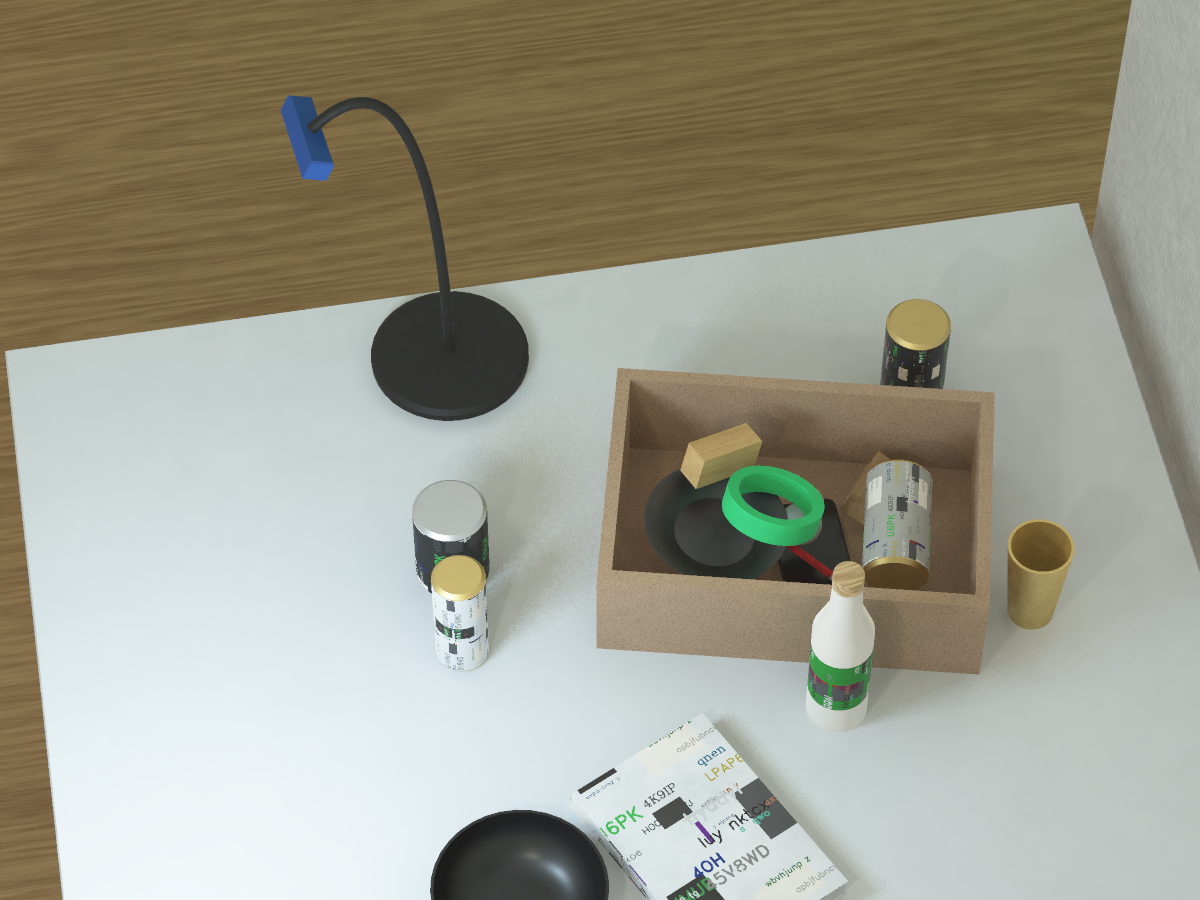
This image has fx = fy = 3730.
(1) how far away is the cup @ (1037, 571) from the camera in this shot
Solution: 3.62 meters.
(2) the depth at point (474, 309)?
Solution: 3.94 meters.
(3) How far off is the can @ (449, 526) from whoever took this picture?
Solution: 3.66 meters.
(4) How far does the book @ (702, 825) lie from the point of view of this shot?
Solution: 3.56 meters.
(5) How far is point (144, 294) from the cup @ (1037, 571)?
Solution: 1.77 meters.
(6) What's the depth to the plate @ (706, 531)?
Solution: 3.71 meters.
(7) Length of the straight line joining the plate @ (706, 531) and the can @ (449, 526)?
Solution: 0.26 meters.
